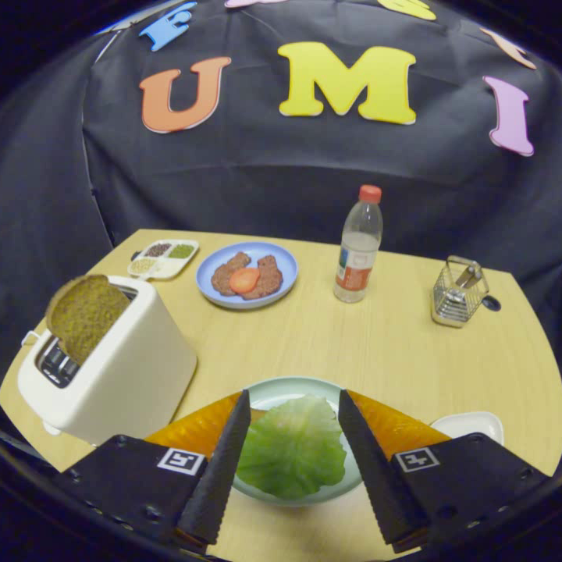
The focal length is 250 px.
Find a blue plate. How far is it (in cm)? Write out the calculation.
Position in the image: (256, 248)
Edge pixels: (196, 275), (297, 275)
Size in pixels = 297 - 196 = 101 px
True size: about 21.3 cm
Depth = focal length * true size / size in pixels = 250 * 21.3 / 101 = 52.7 cm
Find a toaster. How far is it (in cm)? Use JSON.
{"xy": [107, 396], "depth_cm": 15.8}
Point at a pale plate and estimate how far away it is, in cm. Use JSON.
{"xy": [274, 391], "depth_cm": 30.2}
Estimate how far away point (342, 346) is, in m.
0.384
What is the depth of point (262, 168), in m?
0.632
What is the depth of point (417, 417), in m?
0.270
